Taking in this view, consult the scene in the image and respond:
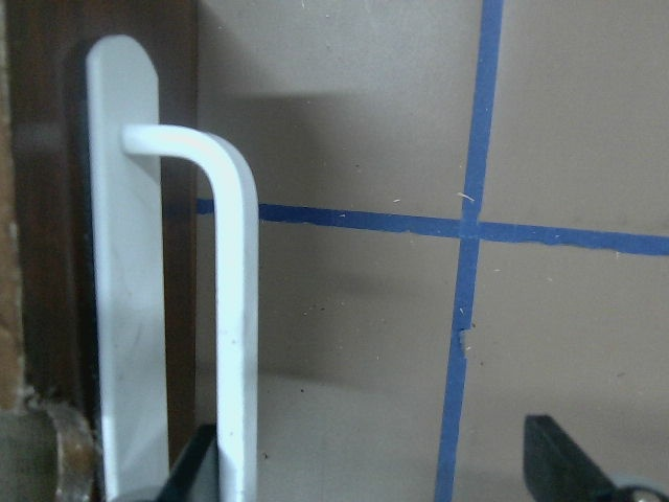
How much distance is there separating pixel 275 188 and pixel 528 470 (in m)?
0.19

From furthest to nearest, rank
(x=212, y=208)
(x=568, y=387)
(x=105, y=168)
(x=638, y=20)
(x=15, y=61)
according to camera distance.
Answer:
1. (x=212, y=208)
2. (x=568, y=387)
3. (x=638, y=20)
4. (x=105, y=168)
5. (x=15, y=61)

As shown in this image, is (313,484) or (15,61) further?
(313,484)

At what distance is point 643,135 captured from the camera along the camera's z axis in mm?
232

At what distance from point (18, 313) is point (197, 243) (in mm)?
177

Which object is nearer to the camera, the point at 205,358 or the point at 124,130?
the point at 124,130

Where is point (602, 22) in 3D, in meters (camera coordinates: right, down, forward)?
(0.125, -0.108, 0.230)

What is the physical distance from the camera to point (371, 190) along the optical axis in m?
0.27

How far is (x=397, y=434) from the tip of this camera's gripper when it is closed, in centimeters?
13.3

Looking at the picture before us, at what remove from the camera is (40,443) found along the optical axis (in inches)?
5.29

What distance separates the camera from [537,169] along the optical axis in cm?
24.5

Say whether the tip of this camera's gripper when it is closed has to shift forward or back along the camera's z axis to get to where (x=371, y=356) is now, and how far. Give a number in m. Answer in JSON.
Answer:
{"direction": "forward", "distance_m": 0.119}

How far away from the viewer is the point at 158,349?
166 millimetres

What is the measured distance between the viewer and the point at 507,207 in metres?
0.25

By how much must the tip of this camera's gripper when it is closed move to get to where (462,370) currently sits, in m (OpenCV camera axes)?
(0.057, 0.008, 0.109)

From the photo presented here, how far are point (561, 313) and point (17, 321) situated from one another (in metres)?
0.24

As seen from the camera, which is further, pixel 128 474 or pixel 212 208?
pixel 212 208

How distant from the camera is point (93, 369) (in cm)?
14.4

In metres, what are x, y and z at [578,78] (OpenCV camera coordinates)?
(0.116, -0.083, 0.235)

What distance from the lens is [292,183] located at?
0.28m

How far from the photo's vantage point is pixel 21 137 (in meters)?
0.12

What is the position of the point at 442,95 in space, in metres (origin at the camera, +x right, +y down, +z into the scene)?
(0.053, -0.079, 0.251)

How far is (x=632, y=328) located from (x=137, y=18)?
268 mm

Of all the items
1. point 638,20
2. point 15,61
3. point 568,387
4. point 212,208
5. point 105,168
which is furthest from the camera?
point 212,208

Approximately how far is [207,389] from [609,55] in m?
0.29

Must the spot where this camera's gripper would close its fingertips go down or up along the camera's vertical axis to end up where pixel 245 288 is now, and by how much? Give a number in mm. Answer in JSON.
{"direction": "up", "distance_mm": 49}

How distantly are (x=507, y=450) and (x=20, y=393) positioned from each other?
0.24m
